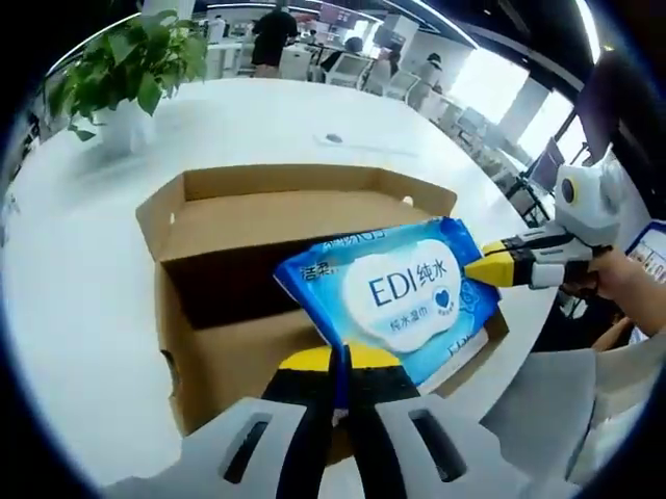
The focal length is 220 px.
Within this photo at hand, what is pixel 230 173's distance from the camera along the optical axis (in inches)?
9.57

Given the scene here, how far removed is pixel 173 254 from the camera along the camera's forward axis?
0.403 ft

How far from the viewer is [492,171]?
2.003 meters

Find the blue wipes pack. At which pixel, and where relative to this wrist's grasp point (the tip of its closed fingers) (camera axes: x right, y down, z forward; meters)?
[402,285], offset (0.043, -0.025, 0.018)

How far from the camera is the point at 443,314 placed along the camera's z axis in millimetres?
150

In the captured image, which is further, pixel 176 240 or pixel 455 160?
pixel 455 160

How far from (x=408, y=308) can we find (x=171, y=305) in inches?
6.51

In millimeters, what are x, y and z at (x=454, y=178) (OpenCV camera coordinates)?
(333, -204, 565)

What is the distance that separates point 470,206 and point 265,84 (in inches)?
32.04

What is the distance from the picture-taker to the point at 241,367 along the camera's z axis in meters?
0.167

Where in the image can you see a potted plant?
[130,62]

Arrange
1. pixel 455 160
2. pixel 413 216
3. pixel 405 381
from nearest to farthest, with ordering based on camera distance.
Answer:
1. pixel 405 381
2. pixel 413 216
3. pixel 455 160

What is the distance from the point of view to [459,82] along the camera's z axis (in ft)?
11.535

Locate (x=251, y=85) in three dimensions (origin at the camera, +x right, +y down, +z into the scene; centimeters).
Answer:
(-32.8, -59.0, 59.2)

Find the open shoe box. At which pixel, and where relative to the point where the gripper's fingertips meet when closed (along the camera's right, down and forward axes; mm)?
(301, 224), offset (-32, -71, 65)

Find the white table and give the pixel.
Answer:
(84,281)

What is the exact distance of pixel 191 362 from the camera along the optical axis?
0.404 feet

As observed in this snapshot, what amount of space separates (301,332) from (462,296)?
0.155 metres

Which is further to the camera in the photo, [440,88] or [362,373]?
[440,88]

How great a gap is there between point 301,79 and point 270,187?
294.3cm

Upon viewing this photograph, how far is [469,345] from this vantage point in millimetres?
181
